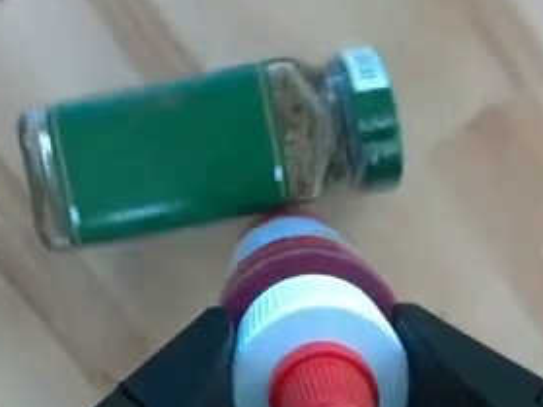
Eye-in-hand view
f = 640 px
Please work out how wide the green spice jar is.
4.0cm

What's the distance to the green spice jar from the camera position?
17.6cm

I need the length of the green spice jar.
10.5cm

